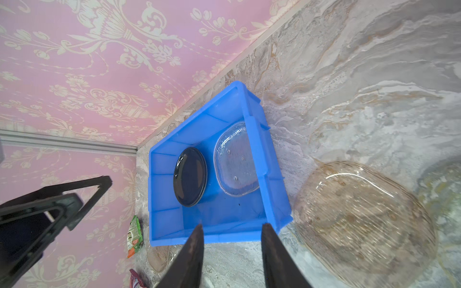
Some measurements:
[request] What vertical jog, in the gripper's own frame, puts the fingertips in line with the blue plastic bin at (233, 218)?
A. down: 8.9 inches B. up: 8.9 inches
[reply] A
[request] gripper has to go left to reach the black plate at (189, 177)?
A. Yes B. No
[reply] A
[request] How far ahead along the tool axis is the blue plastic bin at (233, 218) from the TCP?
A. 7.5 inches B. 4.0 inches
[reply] A
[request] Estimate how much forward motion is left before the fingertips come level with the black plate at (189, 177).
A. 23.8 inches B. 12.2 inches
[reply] B
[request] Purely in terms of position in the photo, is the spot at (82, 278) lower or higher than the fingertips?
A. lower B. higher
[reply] A
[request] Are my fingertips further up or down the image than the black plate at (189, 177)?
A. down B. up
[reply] A
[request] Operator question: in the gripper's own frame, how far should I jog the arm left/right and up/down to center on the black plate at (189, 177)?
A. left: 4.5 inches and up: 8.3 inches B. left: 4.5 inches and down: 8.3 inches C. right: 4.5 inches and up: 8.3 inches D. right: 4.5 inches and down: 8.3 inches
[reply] B
